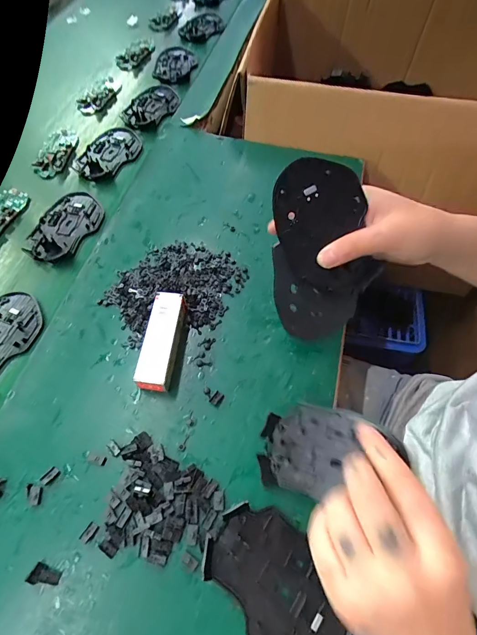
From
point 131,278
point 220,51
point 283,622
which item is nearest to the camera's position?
point 283,622

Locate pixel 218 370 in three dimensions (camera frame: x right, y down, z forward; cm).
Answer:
(-2.0, 5.2, 33.7)

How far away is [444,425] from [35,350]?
41.4cm

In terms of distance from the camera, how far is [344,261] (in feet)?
0.93

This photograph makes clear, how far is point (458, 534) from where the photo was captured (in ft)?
0.93

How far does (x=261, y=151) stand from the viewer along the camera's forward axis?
494mm

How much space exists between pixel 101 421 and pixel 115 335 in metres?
0.09

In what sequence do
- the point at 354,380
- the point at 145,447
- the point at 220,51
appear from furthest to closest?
1. the point at 220,51
2. the point at 354,380
3. the point at 145,447

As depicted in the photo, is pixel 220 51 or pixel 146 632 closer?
pixel 146 632

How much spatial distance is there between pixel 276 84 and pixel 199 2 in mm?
443

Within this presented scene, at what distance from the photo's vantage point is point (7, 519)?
273mm

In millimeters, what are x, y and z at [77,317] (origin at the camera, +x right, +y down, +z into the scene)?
(-169, 0, 361)

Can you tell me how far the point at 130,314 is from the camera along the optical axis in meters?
0.36

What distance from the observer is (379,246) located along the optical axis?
0.910ft

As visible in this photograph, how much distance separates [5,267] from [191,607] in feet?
1.28

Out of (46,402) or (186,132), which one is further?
(186,132)

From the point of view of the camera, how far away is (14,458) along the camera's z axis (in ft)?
0.97

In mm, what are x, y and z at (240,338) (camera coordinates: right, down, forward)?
(2, 22, 354)

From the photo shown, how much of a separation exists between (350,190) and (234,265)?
15.8cm

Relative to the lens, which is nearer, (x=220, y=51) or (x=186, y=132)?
(x=186, y=132)

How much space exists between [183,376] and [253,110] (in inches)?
16.96

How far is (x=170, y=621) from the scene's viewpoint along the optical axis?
0.812ft

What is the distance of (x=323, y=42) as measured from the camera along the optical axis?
652 mm
